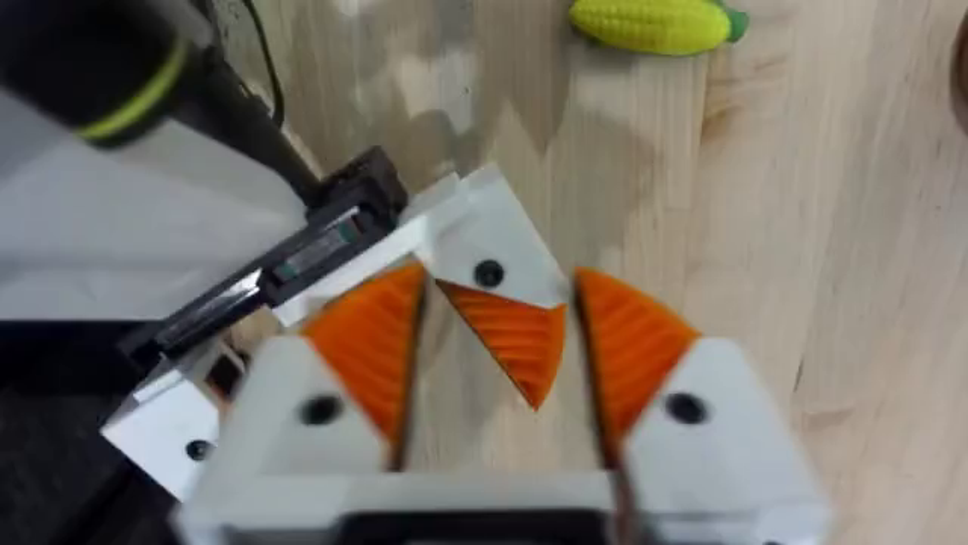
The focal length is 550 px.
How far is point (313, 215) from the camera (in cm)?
17.3
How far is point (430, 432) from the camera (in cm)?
44.3
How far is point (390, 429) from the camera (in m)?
0.113
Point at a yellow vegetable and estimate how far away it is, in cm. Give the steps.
Pixel: (670, 28)
Endpoints: (578, 27), (744, 27)
Size in pixels = 744 − 578 = 166 px
Actual size ≈ 8.9 cm
Distance = focal length × actual size ÷ size in pixels = 550 × 8.9 ÷ 166 = 29.5 cm
